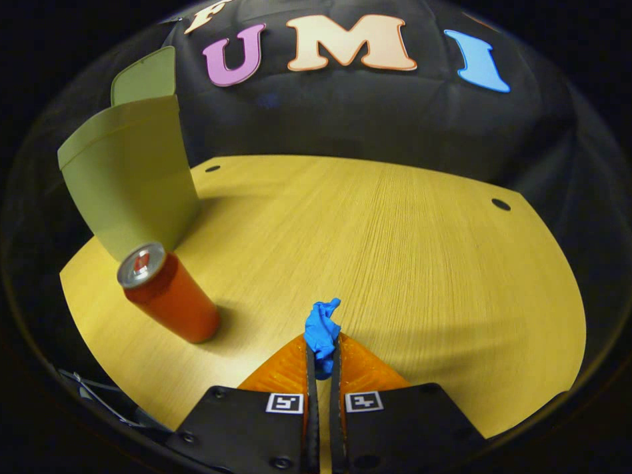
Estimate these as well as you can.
[request] Find the red pop can. Give the pixel, then the depth in centimeters. Answer in JSON.
[reply] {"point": [169, 301], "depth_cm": 13.1}
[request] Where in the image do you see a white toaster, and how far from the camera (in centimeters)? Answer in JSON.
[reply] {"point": null, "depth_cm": null}
[request] Depth reading at the wooden table at column 402, row 264 (centimeters)? Answer in JSON.
[reply] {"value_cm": 24.8}
[request] Tell me the distance from the viewpoint to the point at column 227, row 380. Use centimeters. Answer in JSON.
[reply] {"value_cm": 14.1}
[request] Depth estimate for the blue crumpled paper, please. Use centimeters. Answer in JSON.
[reply] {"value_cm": 12.2}
